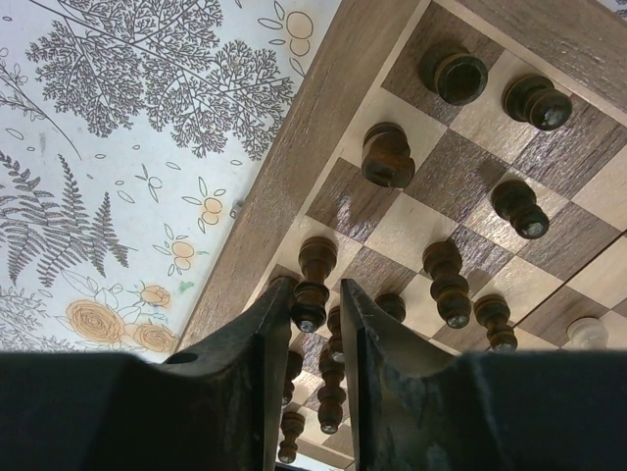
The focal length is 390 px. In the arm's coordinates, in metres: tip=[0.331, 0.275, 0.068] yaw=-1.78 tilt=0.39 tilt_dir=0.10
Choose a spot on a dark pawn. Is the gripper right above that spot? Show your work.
Dark pawn: pixel (514, 205)
Where the gripper would land: (312, 289)
Gap right in the image ≈ 0.073 m
Gap up in the image ≈ 0.031 m
Image right, in the arm's axes = (cos(yaw), sin(yaw)) = (cos(-1.78), sin(-1.78)) = (-0.208, -0.978)
Image up, in the arm's axes = (-sin(yaw), cos(yaw)) = (0.978, -0.208)
Move = gap right × image right + gap up × image up = 0.073 × (-0.208, -0.978) + 0.031 × (0.978, -0.208) = (0.015, -0.078) m
Goal = tip + move = (0.331, 0.275) + (0.015, -0.078) = (0.346, 0.197) m
Distance to move = √(0.015² + (-0.078)²) = 0.079 m
Lined up (within 0.02 m)? 0.079 ≥ 0.02, so no
